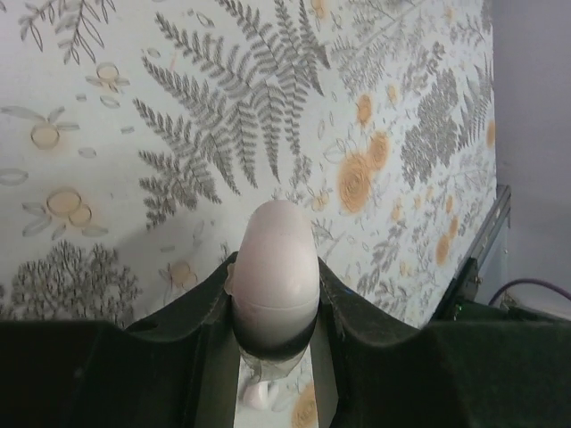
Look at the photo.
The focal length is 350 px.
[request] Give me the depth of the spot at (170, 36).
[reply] about 15.0 cm
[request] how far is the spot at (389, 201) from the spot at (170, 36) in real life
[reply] about 22.6 cm
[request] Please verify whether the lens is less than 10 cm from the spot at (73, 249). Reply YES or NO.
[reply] NO
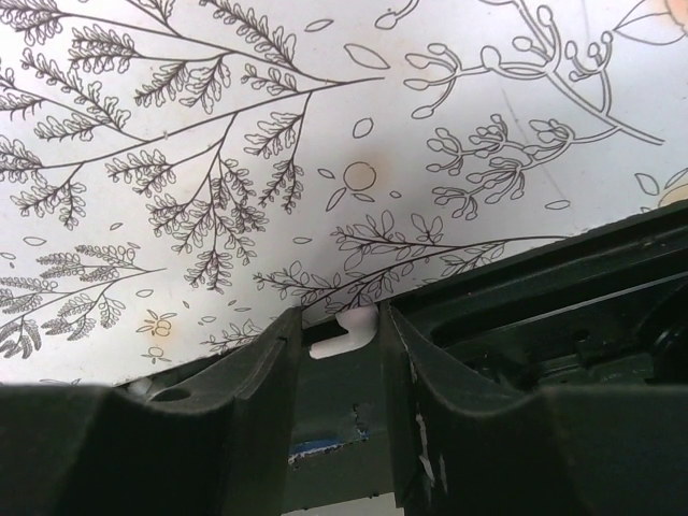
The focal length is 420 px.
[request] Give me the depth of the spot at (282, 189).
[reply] about 12.2 cm
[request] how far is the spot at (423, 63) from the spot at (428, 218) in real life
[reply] about 4.4 cm
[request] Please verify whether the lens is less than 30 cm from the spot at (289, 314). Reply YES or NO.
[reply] YES
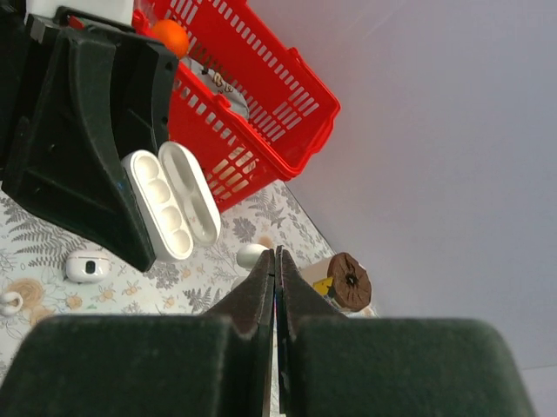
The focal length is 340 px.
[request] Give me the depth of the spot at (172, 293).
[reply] about 55.1 cm
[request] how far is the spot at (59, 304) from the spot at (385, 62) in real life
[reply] about 69.9 cm
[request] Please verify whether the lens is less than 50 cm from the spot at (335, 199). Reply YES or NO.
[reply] NO
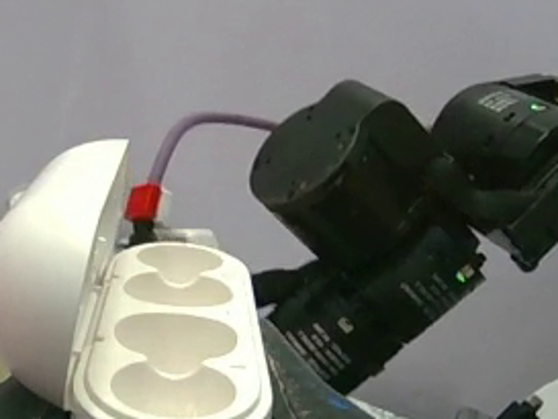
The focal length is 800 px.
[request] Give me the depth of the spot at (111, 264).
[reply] about 12.3 cm
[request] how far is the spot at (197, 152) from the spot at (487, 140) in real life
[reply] about 49.8 cm
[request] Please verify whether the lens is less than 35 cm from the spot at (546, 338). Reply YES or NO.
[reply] NO
